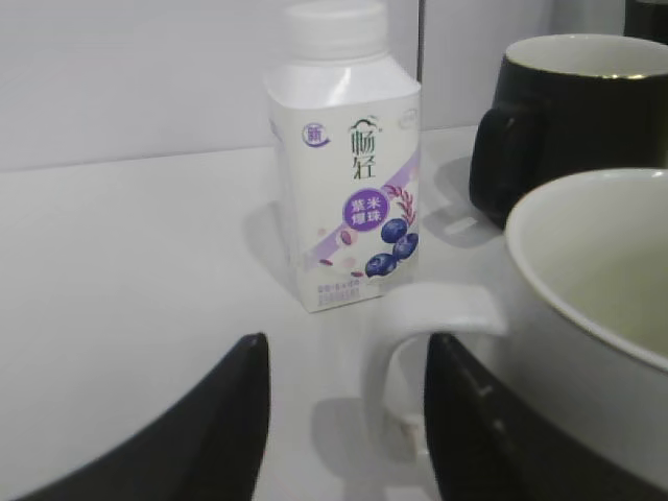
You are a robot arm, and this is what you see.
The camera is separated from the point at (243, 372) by ten centimetres.
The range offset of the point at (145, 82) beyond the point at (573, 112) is twelve centimetres.
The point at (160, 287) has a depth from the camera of twenty-five centimetres.
